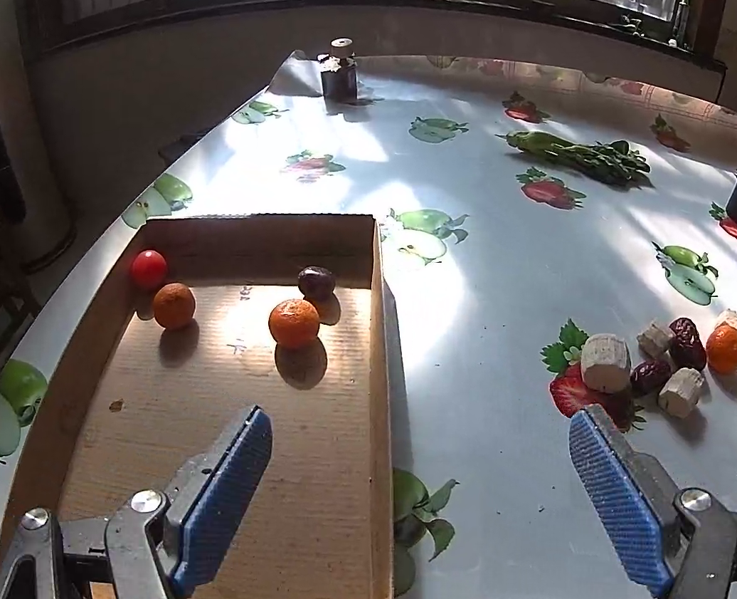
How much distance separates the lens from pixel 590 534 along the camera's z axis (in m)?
0.19

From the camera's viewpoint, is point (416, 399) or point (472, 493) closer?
point (472, 493)

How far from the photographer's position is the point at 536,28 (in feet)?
3.46

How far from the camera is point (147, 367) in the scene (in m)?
0.27

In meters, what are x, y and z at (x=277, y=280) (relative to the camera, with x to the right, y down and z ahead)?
(-0.071, -0.014, 0.332)

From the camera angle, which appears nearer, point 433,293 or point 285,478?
point 285,478

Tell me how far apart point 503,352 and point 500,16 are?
3.947 ft

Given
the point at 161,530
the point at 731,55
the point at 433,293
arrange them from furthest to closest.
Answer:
1. the point at 731,55
2. the point at 433,293
3. the point at 161,530

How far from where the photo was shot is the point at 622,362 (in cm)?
23.5

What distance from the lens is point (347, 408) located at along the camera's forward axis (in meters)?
0.25

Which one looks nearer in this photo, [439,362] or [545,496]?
[545,496]

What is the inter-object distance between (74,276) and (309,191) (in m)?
0.25

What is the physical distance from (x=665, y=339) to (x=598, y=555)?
16.0 cm

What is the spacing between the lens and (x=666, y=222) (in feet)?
1.31

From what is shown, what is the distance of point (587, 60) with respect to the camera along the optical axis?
1079 mm

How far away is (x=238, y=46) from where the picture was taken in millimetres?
1236

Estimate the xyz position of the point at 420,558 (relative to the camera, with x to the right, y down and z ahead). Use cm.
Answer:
(2.2, 12.8, 18.9)

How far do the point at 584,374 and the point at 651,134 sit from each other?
0.58 m

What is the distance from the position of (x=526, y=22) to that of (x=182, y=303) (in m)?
1.27

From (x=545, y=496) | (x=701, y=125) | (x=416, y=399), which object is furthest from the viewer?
(x=701, y=125)

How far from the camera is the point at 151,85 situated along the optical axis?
1352 millimetres

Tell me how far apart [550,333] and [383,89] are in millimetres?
549

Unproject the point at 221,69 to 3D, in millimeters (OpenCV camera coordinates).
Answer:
(-525, -774, 1294)
